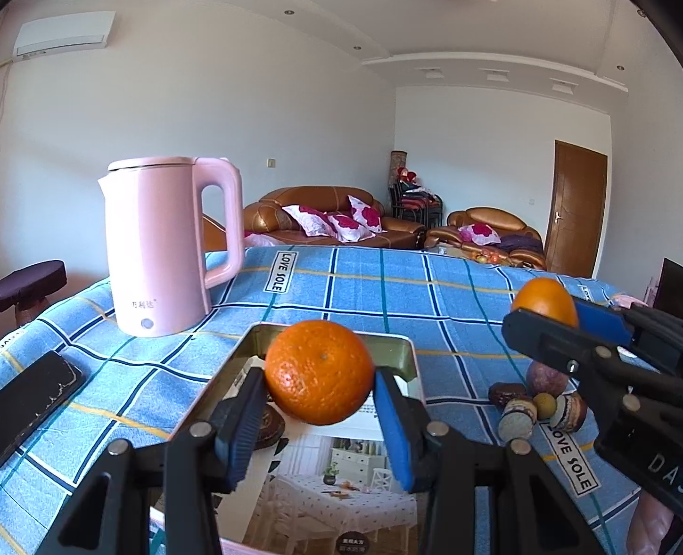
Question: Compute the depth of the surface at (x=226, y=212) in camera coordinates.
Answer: approximately 1 foot

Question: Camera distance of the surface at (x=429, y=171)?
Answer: approximately 14 feet

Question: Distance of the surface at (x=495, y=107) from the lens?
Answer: approximately 11 feet

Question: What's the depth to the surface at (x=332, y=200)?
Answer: approximately 10 feet

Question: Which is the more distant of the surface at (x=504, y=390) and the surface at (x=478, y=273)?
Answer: the surface at (x=478, y=273)

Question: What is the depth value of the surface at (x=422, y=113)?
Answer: approximately 13 feet

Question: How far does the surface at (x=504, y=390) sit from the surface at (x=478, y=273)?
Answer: approximately 1 foot

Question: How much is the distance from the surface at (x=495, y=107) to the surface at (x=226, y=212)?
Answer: approximately 15 feet

